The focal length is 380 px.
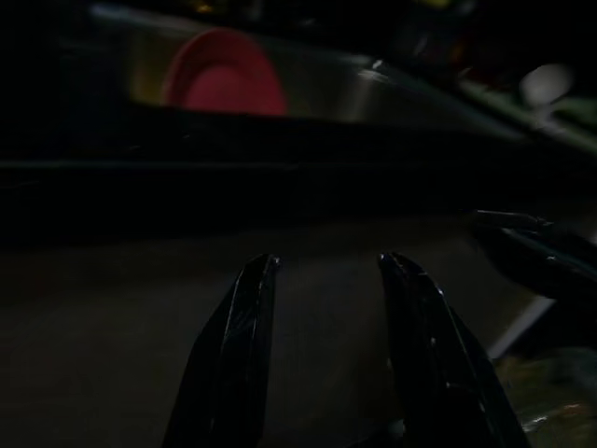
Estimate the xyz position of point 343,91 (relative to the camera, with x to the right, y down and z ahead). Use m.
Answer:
(0.082, -0.256, 0.737)

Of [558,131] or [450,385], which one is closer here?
[450,385]

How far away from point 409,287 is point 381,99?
714mm

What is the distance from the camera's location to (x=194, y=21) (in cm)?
56.3

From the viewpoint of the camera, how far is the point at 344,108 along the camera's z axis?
0.76 metres

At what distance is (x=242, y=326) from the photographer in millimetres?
78

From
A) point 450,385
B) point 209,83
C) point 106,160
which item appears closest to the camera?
point 450,385

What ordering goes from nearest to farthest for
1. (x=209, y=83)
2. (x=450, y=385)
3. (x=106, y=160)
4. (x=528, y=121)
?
(x=450, y=385) < (x=106, y=160) < (x=209, y=83) < (x=528, y=121)

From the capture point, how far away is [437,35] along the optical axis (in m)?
0.85

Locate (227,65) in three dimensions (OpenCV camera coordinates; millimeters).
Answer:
(-88, -186, 448)

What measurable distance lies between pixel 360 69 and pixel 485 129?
0.28 metres

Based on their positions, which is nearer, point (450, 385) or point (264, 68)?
point (450, 385)

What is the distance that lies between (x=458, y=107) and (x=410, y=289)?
642 mm

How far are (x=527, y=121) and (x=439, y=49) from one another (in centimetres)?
37.2

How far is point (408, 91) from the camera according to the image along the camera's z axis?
0.71 m

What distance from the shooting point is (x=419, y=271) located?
0.10m

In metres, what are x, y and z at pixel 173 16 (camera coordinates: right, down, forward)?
(-0.185, -0.300, 0.548)

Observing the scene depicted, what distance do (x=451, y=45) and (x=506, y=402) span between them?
0.95 metres

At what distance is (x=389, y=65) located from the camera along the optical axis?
769 millimetres

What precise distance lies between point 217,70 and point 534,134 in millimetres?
461

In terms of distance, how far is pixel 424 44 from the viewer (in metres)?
0.86

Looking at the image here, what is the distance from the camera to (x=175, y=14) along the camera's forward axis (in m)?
0.55
